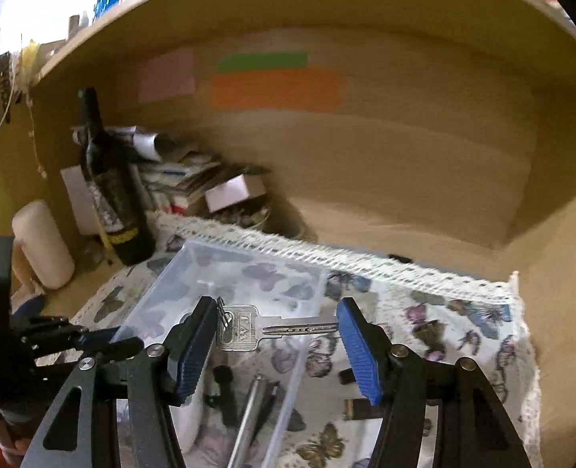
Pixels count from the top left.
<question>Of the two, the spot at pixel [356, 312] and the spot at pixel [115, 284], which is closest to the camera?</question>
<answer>Pretty sure it's the spot at pixel [356, 312].</answer>
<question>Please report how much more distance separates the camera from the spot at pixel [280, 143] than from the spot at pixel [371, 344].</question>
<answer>About 28.1 centimeters further away.</answer>
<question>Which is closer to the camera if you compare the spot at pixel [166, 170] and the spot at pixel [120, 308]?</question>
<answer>The closer one is the spot at pixel [120, 308].</answer>
